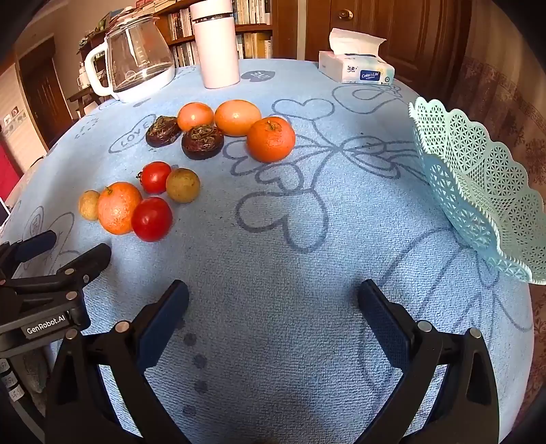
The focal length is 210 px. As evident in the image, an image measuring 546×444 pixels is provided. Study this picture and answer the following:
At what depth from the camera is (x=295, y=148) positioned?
0.576 feet

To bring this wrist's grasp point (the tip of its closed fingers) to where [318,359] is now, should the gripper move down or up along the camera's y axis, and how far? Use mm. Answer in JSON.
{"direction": "down", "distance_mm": 31}

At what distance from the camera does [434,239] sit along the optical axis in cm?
12.0

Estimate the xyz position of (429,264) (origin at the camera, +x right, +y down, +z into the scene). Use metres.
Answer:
(0.107, 0.028, 0.109)

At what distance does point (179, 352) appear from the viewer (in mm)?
87

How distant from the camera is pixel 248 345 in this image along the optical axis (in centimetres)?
9.1

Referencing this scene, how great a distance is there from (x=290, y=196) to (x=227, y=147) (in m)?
0.082

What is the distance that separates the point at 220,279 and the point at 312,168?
107 millimetres

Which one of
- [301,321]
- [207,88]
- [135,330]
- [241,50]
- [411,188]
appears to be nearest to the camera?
[135,330]

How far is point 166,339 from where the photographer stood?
76 millimetres

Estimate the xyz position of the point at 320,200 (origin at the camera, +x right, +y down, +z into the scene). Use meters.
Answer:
(0.034, -0.016, 0.141)

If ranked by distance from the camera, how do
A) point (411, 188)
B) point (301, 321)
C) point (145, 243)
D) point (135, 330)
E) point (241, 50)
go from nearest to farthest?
point (135, 330), point (301, 321), point (145, 243), point (411, 188), point (241, 50)

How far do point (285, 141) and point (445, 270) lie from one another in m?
0.151

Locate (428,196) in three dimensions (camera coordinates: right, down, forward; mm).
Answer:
(137, -24, 145)

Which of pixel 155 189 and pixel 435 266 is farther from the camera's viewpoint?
pixel 155 189

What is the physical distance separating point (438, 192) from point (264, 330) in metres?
0.141

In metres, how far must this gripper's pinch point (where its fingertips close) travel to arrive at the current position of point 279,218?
0.041

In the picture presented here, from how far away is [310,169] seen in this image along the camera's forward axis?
159mm

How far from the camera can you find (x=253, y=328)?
0.318ft

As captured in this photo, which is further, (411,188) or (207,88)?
(207,88)

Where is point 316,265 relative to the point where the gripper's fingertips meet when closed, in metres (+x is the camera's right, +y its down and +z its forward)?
(0.025, -0.013, -0.014)

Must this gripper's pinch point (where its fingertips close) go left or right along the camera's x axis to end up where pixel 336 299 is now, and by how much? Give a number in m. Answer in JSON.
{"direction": "right", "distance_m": 0.034}

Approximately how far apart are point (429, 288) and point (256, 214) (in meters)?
0.125

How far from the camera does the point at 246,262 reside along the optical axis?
118 mm

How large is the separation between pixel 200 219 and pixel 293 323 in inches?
3.48

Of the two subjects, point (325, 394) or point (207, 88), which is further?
point (207, 88)

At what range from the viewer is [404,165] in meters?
0.166
